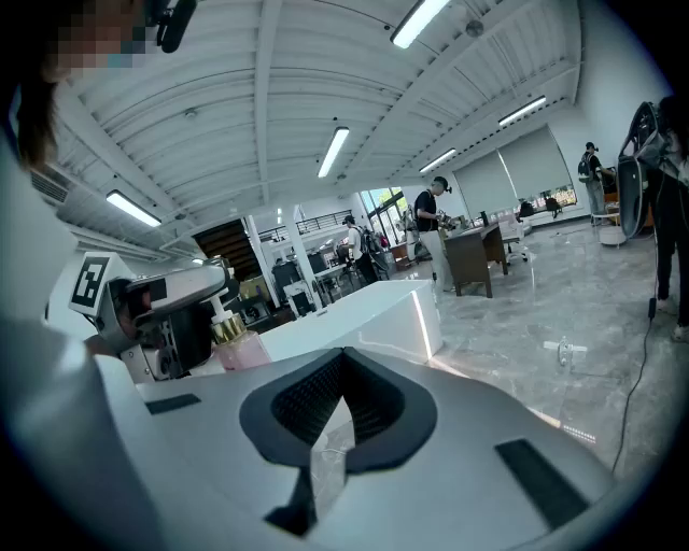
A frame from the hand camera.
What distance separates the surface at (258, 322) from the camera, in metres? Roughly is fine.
3.0 m or so.
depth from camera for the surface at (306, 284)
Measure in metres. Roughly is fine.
It's 3.2 m away.
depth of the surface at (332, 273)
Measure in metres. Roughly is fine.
The depth is 3.9 m.
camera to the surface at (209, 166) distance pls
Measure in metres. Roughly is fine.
I'd estimate 1.7 m.
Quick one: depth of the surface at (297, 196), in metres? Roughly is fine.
3.6 m, roughly.
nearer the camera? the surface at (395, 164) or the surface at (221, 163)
The surface at (221, 163) is closer.
